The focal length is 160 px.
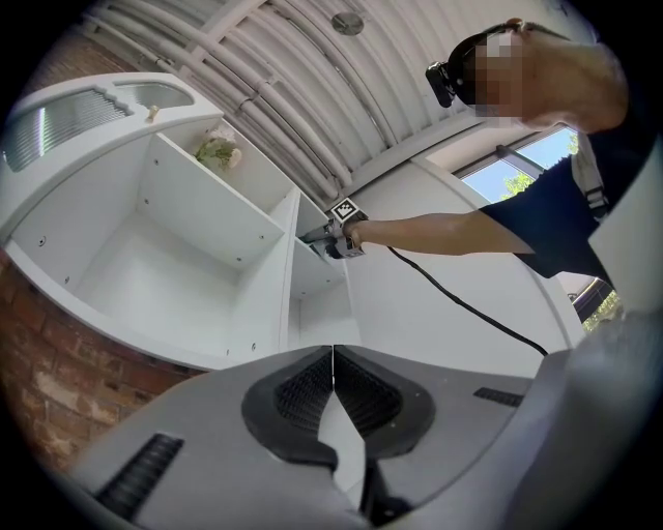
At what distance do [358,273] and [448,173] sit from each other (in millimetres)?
1062

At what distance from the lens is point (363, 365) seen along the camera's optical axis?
7.5cm

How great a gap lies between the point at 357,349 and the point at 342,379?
0.080 feet

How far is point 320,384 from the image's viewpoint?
3.41 inches

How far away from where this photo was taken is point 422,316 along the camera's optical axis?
67.4 centimetres

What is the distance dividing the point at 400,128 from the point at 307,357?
2028mm

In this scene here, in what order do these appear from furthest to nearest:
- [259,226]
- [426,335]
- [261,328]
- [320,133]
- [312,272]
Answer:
1. [320,133]
2. [426,335]
3. [312,272]
4. [259,226]
5. [261,328]

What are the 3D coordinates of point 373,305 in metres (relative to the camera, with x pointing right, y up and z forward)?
(0.235, -0.236, 0.860)

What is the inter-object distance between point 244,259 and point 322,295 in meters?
0.33

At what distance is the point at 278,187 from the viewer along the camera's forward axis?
0.61 meters

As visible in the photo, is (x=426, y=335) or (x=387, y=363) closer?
(x=387, y=363)

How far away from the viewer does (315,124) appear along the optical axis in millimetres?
1190

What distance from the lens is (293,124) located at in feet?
2.88

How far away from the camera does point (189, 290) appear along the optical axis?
339 millimetres

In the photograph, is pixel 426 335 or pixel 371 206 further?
pixel 371 206

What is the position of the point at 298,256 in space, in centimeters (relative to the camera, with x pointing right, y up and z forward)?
(-10.5, 2.7, 48.5)

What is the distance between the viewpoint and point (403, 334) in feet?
2.24

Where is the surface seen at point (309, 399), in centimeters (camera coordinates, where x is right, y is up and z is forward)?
(-1.3, -7.8, 7.4)

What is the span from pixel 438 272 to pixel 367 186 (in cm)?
121.2

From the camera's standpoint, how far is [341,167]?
1175 millimetres

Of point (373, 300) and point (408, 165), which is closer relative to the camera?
point (373, 300)

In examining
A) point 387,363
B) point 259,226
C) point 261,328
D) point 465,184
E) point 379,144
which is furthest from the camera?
point 379,144

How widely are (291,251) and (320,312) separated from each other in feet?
1.01
